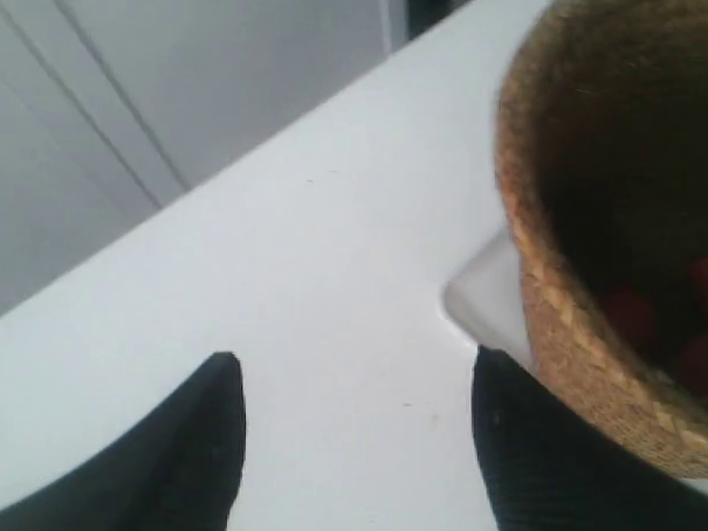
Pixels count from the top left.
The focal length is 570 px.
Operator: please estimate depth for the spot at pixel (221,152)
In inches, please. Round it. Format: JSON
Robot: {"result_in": 29}
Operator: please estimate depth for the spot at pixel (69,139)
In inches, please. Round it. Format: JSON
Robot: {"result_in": 24}
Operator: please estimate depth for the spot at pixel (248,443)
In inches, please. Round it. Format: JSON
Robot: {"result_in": 18}
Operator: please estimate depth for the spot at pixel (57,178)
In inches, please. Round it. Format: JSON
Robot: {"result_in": 24}
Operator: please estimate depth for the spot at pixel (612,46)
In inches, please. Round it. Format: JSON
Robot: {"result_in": 12}
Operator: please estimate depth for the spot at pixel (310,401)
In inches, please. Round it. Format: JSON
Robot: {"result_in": 18}
